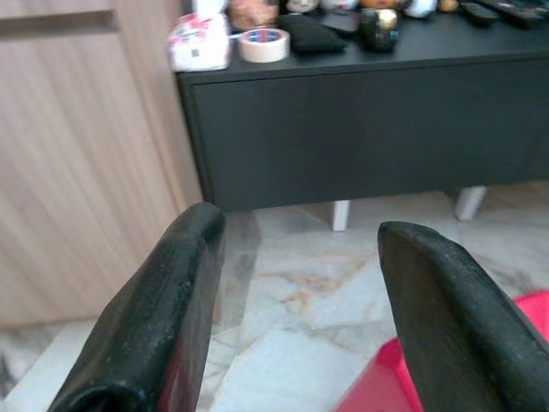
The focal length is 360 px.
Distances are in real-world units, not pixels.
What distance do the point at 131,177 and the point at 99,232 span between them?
0.479ft

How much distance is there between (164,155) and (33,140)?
17.4 cm

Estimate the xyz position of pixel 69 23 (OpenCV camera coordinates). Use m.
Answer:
(-0.228, -0.203, 0.400)

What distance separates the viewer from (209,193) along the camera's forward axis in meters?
0.81

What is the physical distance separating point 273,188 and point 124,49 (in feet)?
1.51

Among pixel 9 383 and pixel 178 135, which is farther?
pixel 9 383

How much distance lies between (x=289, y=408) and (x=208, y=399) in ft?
0.55

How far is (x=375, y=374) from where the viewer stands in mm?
417

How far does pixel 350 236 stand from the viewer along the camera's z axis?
1064mm

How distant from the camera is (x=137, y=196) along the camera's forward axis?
0.58 meters

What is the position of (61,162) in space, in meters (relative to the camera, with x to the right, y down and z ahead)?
(-0.311, -0.063, 0.525)

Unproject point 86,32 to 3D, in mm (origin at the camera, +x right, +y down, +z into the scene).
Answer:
(-214, -197, 408)

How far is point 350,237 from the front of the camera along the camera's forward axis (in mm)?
1062

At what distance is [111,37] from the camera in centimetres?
41.4

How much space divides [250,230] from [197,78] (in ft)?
1.84

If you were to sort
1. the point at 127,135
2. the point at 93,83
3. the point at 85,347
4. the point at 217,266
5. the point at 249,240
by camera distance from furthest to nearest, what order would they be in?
the point at 249,240
the point at 127,135
the point at 93,83
the point at 217,266
the point at 85,347

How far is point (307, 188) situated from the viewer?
2.741 ft

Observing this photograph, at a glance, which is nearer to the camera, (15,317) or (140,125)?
(140,125)

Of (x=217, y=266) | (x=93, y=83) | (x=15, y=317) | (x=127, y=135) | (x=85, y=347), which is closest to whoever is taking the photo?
(x=85, y=347)

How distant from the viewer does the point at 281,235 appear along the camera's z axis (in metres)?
1.08

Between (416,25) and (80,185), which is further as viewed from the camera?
(416,25)

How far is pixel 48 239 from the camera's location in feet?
2.07

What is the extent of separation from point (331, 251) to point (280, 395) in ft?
1.35
